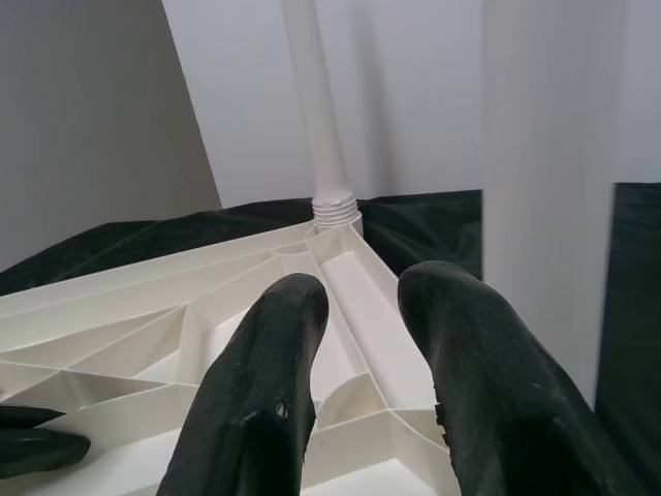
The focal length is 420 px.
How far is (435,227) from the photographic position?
50.5 cm

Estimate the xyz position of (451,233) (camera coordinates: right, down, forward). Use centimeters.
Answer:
(13.9, -0.9, 48.4)

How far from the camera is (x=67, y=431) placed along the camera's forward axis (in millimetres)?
245

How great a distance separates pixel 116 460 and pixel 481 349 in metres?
0.25

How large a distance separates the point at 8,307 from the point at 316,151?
1.151 ft

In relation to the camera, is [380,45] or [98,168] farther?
[98,168]

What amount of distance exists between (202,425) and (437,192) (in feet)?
1.71

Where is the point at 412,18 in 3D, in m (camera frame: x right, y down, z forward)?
(0.095, -0.261, 0.489)

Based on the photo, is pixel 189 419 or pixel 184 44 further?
pixel 184 44

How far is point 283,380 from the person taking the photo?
0.06 metres

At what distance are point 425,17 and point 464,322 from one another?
19.86 inches

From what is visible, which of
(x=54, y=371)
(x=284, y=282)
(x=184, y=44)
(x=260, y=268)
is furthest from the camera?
(x=184, y=44)

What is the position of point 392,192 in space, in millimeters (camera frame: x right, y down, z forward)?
(83, -65, 567)

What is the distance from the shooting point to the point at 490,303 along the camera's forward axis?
7.2 centimetres

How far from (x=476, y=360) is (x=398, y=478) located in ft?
0.52

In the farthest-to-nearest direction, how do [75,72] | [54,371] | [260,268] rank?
1. [75,72]
2. [260,268]
3. [54,371]

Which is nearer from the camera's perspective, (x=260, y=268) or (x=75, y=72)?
(x=260, y=268)

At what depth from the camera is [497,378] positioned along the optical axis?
60 mm

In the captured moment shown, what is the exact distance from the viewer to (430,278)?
0.09 meters

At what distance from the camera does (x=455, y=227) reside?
49.5cm

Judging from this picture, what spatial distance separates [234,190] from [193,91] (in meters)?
0.16

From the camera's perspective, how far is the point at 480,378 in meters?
0.06

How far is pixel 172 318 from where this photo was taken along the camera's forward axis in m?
0.34
